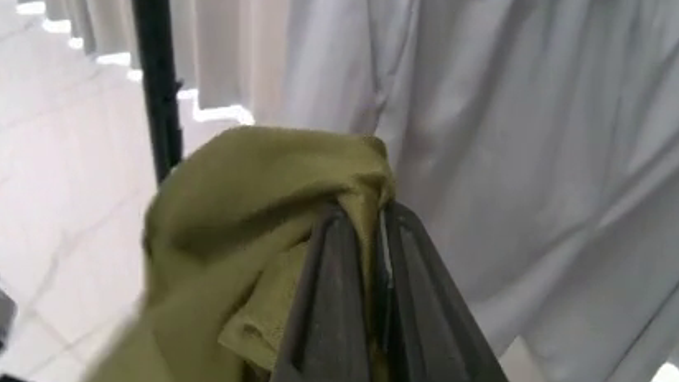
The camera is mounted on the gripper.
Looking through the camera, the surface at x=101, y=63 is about 1.9 meters away.
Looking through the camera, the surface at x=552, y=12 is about 0.4 meters away.
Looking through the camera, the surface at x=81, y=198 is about 1.4 meters away.
